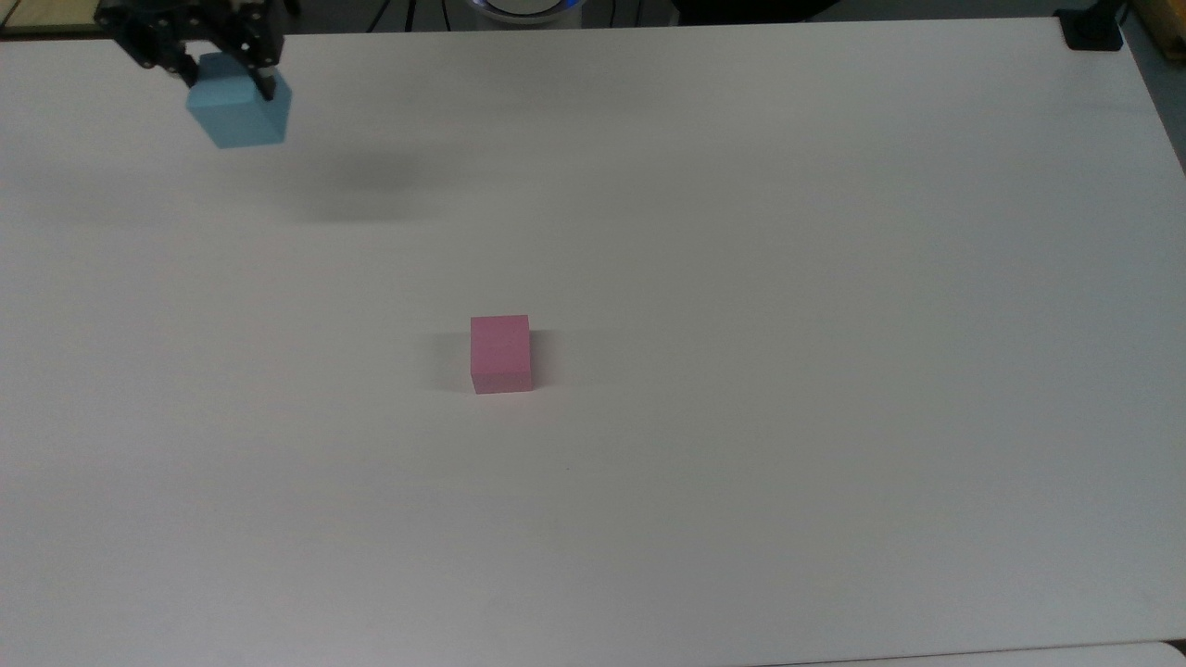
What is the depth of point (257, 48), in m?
0.686
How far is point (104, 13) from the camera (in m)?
0.645
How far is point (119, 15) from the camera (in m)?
0.653
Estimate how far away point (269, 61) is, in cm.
68.1
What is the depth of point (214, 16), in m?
0.641
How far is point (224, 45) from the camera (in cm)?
66.2
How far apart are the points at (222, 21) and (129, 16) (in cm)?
7.7
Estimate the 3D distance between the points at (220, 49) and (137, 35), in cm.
7.3
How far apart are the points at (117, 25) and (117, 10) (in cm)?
1.1
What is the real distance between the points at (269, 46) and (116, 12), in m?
0.117
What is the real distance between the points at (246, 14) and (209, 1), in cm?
2.7
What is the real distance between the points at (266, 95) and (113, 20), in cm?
12.3
